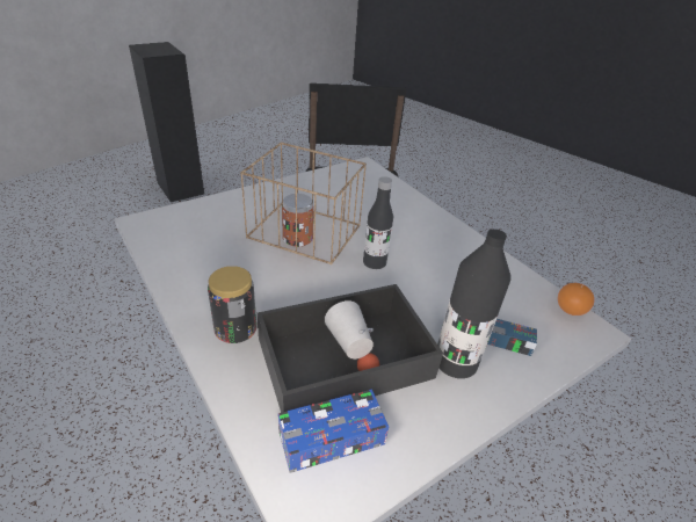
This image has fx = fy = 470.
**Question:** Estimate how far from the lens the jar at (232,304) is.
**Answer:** 86.5 centimeters

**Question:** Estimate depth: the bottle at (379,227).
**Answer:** 107.6 centimeters

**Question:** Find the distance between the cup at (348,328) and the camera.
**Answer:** 86.2 centimeters

